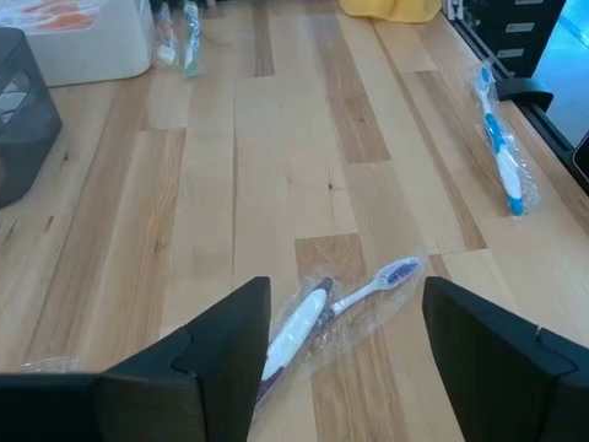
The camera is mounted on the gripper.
quick check: the spot at pixel (x=540, y=143) or the spot at pixel (x=492, y=325) closer to cam?
The spot at pixel (x=492, y=325)
What depth does the camera see the spot at pixel (x=47, y=383) at?
35mm
From where this photo was taken, how far away is the spot at pixel (x=32, y=275)?
276mm
Depth to the spot at pixel (x=75, y=283), please.
270mm
